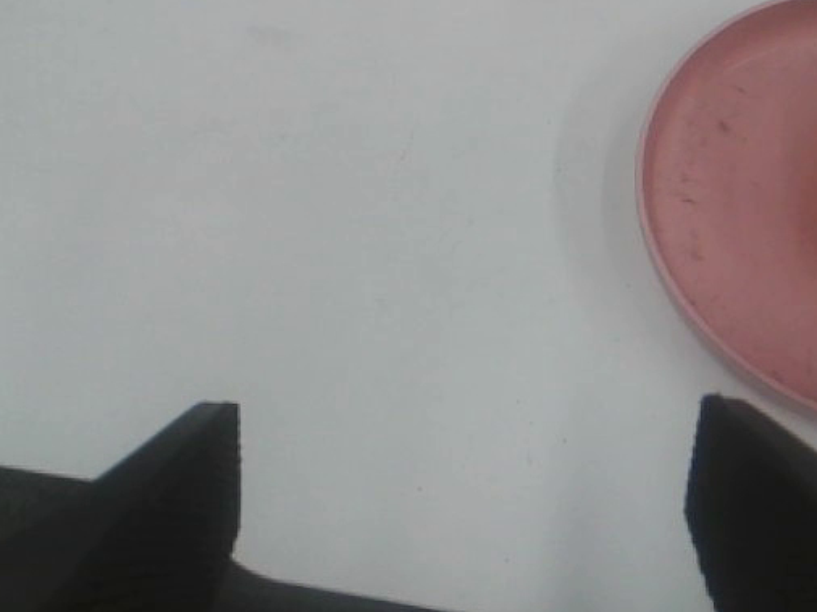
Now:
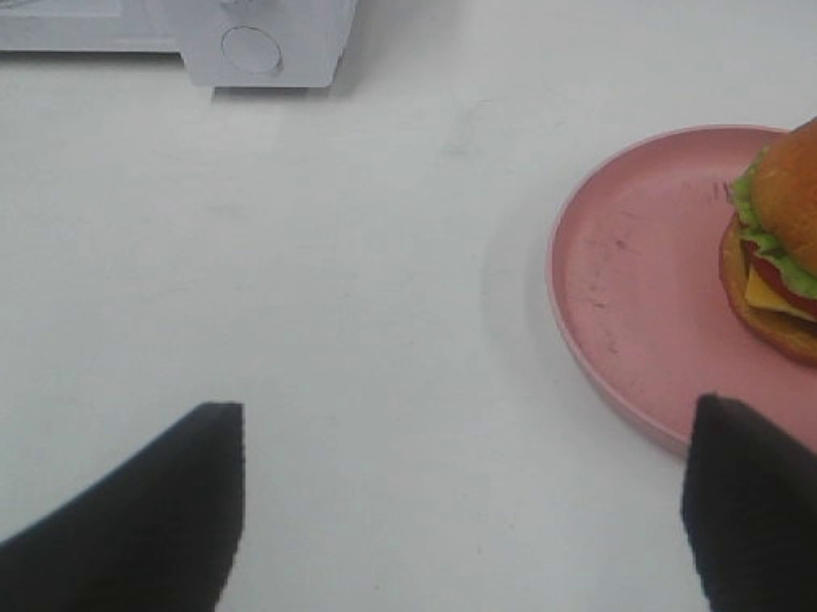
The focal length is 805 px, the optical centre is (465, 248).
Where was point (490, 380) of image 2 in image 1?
[554, 275]
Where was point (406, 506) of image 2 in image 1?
[452, 407]
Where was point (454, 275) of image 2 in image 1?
[525, 144]
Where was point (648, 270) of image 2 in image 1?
[751, 163]
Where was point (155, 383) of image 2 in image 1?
[189, 237]
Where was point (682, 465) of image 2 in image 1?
[757, 398]
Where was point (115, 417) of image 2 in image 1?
[146, 271]
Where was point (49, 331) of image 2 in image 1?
[74, 162]
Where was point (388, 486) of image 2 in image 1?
[434, 383]
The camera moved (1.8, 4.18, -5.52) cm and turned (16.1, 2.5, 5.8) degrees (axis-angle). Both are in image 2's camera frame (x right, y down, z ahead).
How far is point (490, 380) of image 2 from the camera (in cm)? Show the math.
Match in image 1: (554, 275)
Lens distortion: small
Corrected for the turn = (554, 275) rotated by (-16.1, -2.5, -5.8) degrees = (536, 501)
Disparity in y = 501 - 380 = 121 px
Pixels from centre = 501 - 248 = 253 px
Depth = (focal length × move down - pixels from centre × move ahead) / disparity = (805 × 4.18 - 253 × (-5.52)) / 121 = (3364.9 - (-1396.56)) / 121 = 4761.46 / 121 = 39.4 cm
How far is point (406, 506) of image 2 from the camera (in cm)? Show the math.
Match in image 1: (452, 407)
Lens distortion: small
Corrected for the turn = (452, 407) rotated by (-16.1, -2.5, -5.8) degrees = (444, 666)
Disparity in y = 666 - 506 = 160 px
Pixels from centre = 666 - 248 = 418 px
Depth = (focal length × move down - pixels from centre × move ahead) / disparity = (805 × 4.18 - 418 × (-5.52)) / 160 = (3364.9 - (-2307.36)) / 160 = 5672.26 / 160 = 35.5 cm
